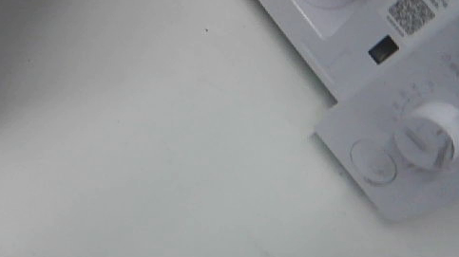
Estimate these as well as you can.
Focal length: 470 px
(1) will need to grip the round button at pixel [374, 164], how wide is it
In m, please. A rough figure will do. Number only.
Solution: 0.04
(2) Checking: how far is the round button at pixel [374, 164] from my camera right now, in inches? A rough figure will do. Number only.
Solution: 13
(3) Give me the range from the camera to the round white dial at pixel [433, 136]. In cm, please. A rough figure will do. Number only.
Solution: 26
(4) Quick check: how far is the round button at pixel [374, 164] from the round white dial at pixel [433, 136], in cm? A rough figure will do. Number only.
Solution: 7
